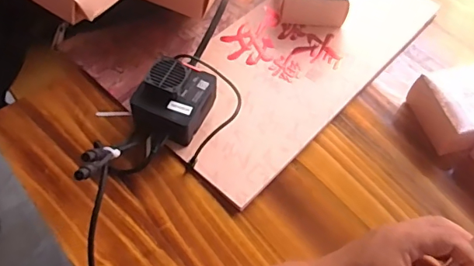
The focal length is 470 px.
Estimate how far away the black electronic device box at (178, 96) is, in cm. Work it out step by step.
Opposite edges: (190, 65), (152, 139)
True size ≈ 9.1 cm
Size in the image = √((190 - 152)² + (139 - 65)²) = 83 px
Distance from the camera = focal length × true size / size in the image = 470 × 9.1 / 83 = 51.5 cm
